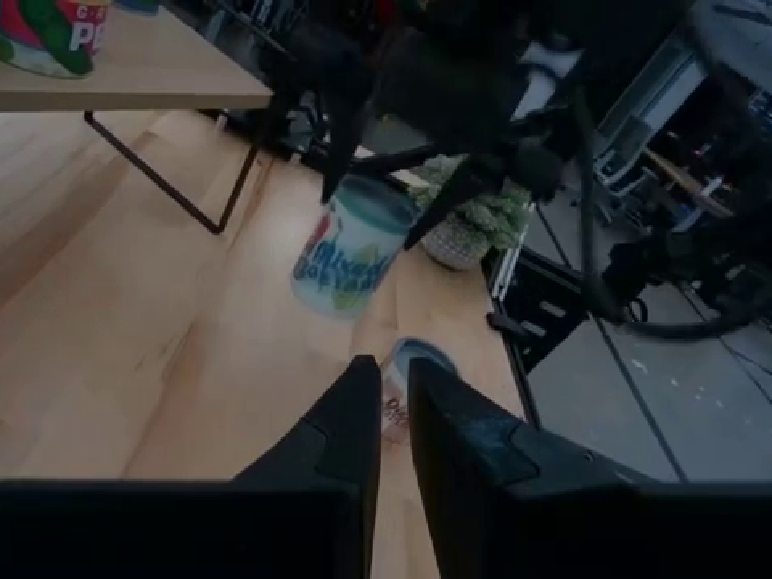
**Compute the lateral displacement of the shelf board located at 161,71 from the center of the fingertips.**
left 13.9 centimetres

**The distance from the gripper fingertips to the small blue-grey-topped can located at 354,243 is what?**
23.8 centimetres

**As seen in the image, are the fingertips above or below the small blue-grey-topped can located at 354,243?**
below

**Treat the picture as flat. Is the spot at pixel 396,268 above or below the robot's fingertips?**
above

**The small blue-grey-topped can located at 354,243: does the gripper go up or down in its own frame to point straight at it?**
down

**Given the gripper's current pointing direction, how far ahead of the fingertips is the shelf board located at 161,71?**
28.0 centimetres

